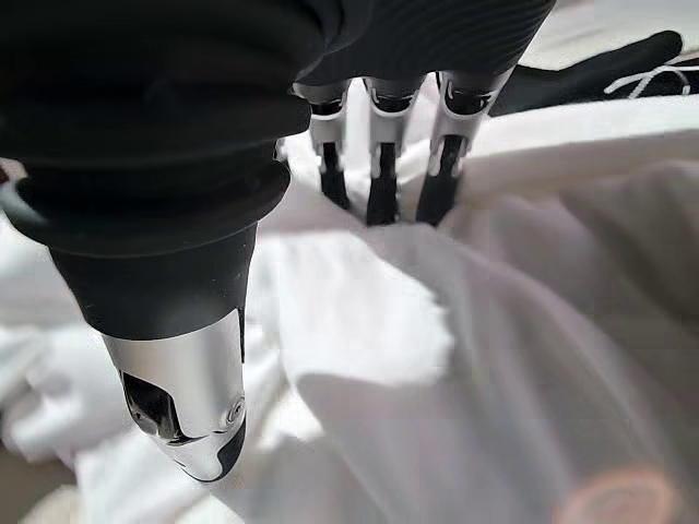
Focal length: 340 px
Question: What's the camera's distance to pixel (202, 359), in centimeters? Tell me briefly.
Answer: The z-distance from the camera to pixel (202, 359) is 6.6 centimeters.

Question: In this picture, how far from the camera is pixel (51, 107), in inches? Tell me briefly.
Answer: Pixel (51, 107) has a depth from the camera of 1.4 inches.

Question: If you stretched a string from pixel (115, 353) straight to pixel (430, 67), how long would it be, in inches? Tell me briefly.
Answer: Measured in 3D, the distance from pixel (115, 353) to pixel (430, 67) is 3.4 inches.

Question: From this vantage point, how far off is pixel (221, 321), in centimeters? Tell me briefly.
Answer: Pixel (221, 321) sits 6.5 centimeters from the camera.

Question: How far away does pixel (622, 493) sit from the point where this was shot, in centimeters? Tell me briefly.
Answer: The z-distance from the camera to pixel (622, 493) is 8.3 centimeters.

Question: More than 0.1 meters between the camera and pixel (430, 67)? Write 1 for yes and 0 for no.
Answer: 0

